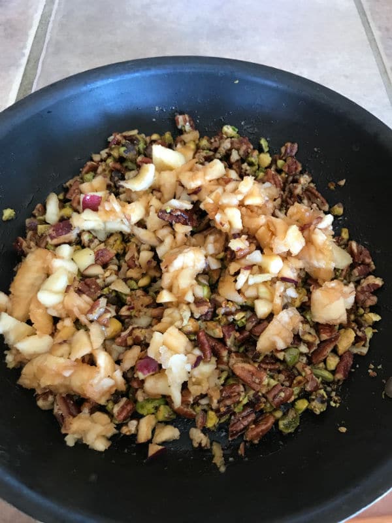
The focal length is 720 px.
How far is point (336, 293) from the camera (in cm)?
42.8
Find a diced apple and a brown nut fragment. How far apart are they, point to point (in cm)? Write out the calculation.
Diced apple: pixel (34, 344), depth: about 41.9 cm
Brown nut fragment: pixel (250, 375), depth: about 41.5 cm
Difference across the image: about 12.7 cm
Depth difference = 41.9 - 41.5 = 0.4 cm
Total distance = sqrt(difference across the image^2 + depth difference^2) = sqrt(12.7^2 + 0.4^2) = 12.7 cm
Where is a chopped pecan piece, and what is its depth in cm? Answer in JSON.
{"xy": [178, 216], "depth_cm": 45.1}
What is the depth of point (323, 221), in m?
0.442
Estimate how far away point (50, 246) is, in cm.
45.6
